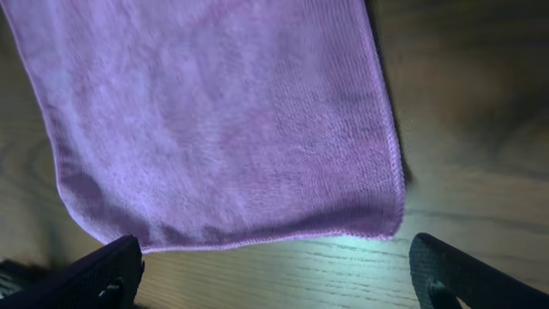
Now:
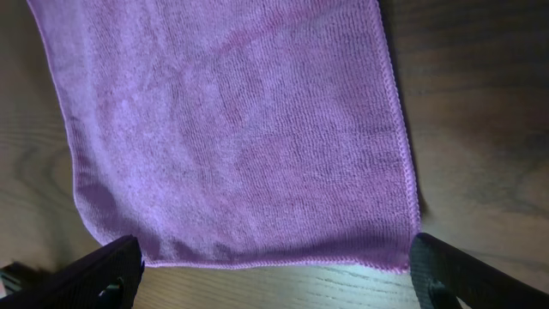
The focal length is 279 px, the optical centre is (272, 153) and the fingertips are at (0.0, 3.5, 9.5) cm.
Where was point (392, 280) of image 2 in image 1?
[379, 249]
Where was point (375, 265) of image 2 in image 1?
[361, 234]
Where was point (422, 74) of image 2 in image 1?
[401, 38]
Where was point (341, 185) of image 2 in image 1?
[325, 157]
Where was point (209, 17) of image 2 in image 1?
out of view
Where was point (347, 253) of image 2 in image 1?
[334, 225]
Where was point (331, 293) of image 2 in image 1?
[321, 267]
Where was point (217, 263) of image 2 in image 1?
[207, 245]
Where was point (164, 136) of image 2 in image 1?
[145, 119]
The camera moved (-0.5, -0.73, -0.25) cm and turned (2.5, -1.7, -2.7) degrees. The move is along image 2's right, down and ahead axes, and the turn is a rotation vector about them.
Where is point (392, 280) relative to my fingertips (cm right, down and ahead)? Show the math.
Same point in image 1: (379, 249)
Lens distortion: small
Corrected for the turn = (379, 249) rotated by (-2.5, 1.7, 2.7) degrees = (385, 269)
Parallax in y = 269 − 280 = -11 px
Pixels from centre = 269 − 153 = 116 px
Depth = (focal length × move down − pixels from centre × move ahead) / parallax = (279 × (-0.73) − 116 × (-0.25)) / (-11) = (-203.67 − (-29)) / (-11) = -174.67 / (-11) = 15.9 cm
Right of the camera = (x − centre x) × depth / focal length = (392 − 272) × 15.9 / 279 = 6.8 cm
Down from the camera = (y − centre y) × depth / focal length = (280 − 153) × 15.9 / 279 = 7.2 cm
Offset = (right, down, depth) − fingertips = (6.8, 7.2, 15.9) − (0.0, 3.5, 9.5) = (6.8, 3.7, 6.4) cm
Is that point where the fingertips would close? no
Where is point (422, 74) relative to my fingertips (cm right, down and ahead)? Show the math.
Same point in image 1: (401, 38)
Lens distortion: small
Corrected for the turn = (401, 38) rotated by (-2.5, 1.7, 2.7) degrees = (414, 57)
Parallax in y = 57 − 74 = -17 px
Pixels from centre = 57 − 153 = -96 px
Depth = (focal length × move down − pixels from centre × move ahead) / parallax = (279 × (-0.73) − (-96) × (-0.25)) / (-17) = (-203.67 − 24) / (-17) = -227.67 / (-17) = 13.4 cm
Right of the camera = (x − centre x) × depth / focal length = (422 − 272) × 13.4 / 279 = 7.2 cm
Down from the camera = (y − centre y) × depth / focal length = (74 − 153) × 13.4 / 279 = -3.8 cm
Offset = (right, down, depth) − fingertips = (7.2, -3.8, 13.4) − (0.0, 3.5, 9.5) = (7.2, -7.3, 3.9) cm
Is that point where the fingertips would close? no
